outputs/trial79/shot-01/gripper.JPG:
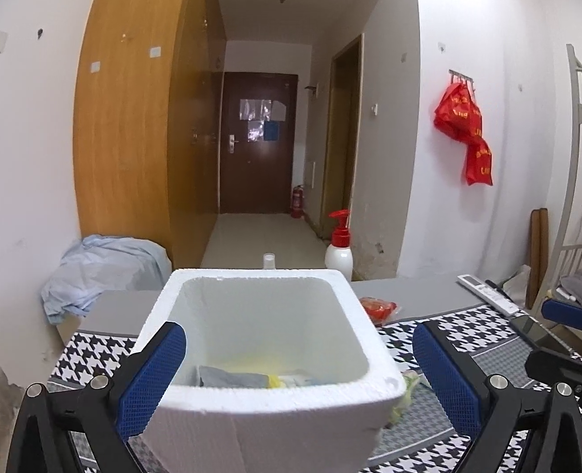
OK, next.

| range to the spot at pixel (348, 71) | 239 centimetres. |
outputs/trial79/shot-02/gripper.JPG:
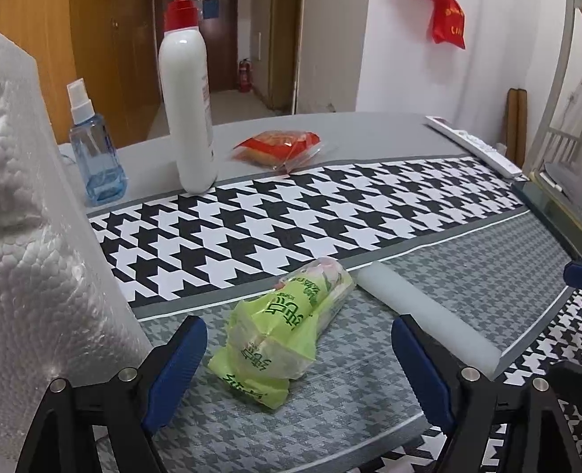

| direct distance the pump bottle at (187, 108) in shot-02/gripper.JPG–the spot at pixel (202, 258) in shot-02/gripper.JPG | 12 centimetres. |
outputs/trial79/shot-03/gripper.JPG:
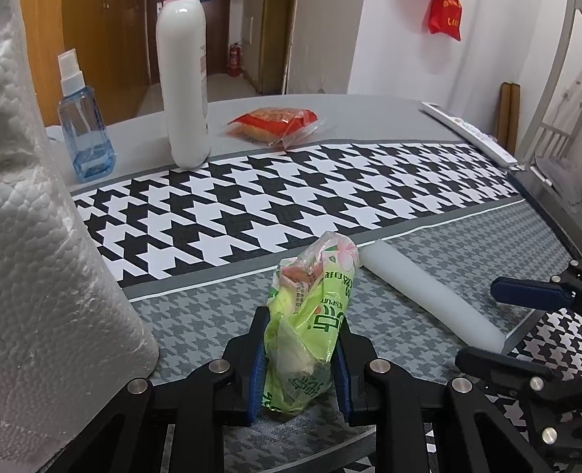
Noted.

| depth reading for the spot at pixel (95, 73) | 101 centimetres. |
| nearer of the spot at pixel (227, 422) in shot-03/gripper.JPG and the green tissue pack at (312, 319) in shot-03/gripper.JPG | The spot at pixel (227, 422) in shot-03/gripper.JPG. |
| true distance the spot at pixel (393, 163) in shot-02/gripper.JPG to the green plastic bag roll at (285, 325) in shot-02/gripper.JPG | 26 centimetres. |
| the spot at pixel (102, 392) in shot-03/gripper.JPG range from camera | 8 centimetres. |
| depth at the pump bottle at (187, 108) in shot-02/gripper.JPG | 18 centimetres. |
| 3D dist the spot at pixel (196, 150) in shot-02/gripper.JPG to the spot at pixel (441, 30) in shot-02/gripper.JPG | 143 centimetres. |
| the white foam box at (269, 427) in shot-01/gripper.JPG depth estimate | 13 centimetres. |
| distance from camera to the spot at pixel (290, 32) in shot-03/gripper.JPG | 155 centimetres. |
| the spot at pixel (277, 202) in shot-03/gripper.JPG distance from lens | 20 centimetres. |
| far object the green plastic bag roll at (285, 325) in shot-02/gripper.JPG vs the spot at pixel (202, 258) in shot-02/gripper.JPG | The spot at pixel (202, 258) in shot-02/gripper.JPG. |
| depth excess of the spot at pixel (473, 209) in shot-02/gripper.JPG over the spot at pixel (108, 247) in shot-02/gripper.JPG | 5 centimetres. |
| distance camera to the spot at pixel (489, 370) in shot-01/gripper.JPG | 31 centimetres. |
